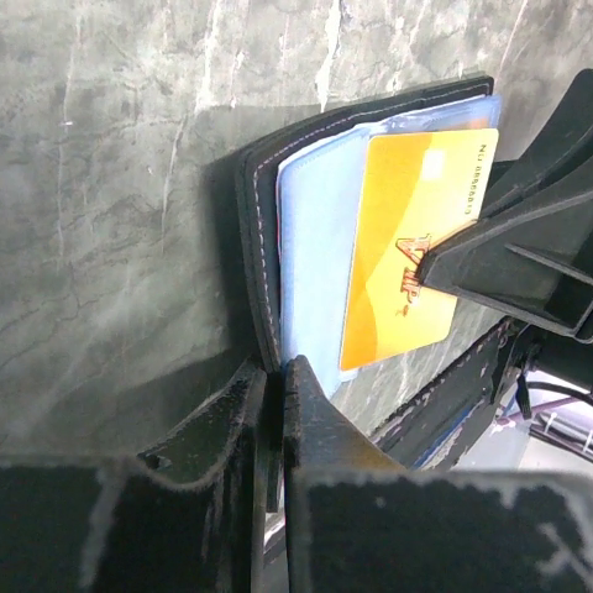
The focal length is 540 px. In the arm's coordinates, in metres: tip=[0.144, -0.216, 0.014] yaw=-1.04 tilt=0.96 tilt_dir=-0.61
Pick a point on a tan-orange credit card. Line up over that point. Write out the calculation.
Tan-orange credit card: pixel (425, 179)
Spot straight below the gripper: (250, 347)
Gap right in the image ~ 0.066 m
Gap up in the image ~ 0.037 m
Image right, in the arm's axes = (cos(yaw), sin(yaw)) = (cos(-1.04), sin(-1.04)) = (0.506, -0.862)
Image up, in the arm's axes = (-sin(yaw), cos(yaw)) = (0.862, 0.506)
Move = gap right * image right + gap up * image up = 0.066 * (0.506, -0.862) + 0.037 * (0.862, 0.506) = (0.065, -0.038) m
Target = tip + move = (0.144, -0.216) + (0.065, -0.038) = (0.209, -0.254) m
Length of the move = sqrt(0.065**2 + (-0.038)**2) = 0.075 m
Lined up before moving (within 0.02 m)? 0.075 >= 0.02, so no
